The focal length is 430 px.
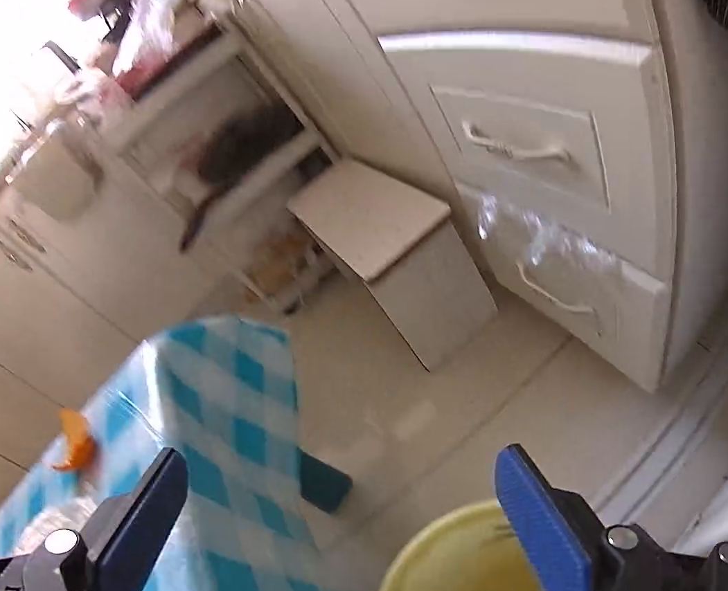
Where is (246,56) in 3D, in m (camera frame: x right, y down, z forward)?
(-0.246, -0.530, 0.803)

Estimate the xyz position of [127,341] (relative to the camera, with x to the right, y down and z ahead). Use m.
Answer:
(-0.704, 0.124, 1.126)

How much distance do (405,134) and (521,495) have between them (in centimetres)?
57.5

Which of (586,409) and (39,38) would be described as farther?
(39,38)

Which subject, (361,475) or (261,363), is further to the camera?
(361,475)

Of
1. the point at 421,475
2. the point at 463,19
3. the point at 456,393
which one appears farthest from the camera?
the point at 456,393

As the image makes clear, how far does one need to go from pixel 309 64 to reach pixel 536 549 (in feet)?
2.44

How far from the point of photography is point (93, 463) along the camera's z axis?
369 millimetres

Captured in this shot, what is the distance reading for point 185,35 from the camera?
719 mm

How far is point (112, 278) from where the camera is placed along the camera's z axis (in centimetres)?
102.4

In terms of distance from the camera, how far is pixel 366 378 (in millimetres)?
826

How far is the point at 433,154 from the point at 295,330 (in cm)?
59.1

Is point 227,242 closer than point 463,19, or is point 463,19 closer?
point 463,19

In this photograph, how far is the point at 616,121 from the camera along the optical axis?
0.25 metres

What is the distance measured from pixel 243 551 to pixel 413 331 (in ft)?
1.55

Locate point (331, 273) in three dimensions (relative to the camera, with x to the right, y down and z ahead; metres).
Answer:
(-0.082, -0.058, 1.086)

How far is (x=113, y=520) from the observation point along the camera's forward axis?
7.0 centimetres

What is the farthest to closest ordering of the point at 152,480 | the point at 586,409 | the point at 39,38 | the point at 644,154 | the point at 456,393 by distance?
the point at 39,38
the point at 456,393
the point at 586,409
the point at 644,154
the point at 152,480

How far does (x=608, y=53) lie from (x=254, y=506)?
1.608 feet

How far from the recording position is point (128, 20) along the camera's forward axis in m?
0.97

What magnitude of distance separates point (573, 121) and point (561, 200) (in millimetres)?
110

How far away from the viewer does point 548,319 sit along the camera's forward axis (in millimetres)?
706

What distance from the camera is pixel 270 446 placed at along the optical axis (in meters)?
0.52
